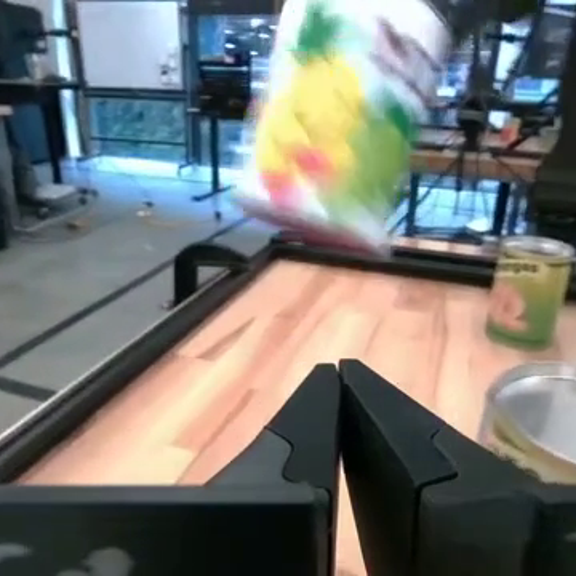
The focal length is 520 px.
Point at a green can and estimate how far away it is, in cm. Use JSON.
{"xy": [535, 258], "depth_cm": 48.6}
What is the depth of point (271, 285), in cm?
65.9
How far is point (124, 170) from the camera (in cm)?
533.3
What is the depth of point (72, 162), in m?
5.265
